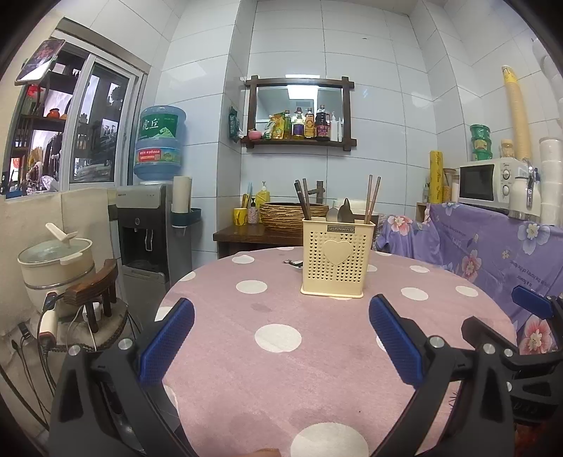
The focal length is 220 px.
Between pixel [199, 138] and pixel [252, 184], the one that comes first in depth is pixel [199, 138].
The vector from pixel [224, 75] to pixel [199, 138] has a length of 0.411 m.
From the lens, pixel [278, 261] is about 0.658 m away.
Measured from the camera, the closer of pixel [224, 75] and pixel [334, 239] is pixel [334, 239].
Pixel [413, 144] appears at a camera distance of 1.280 m.
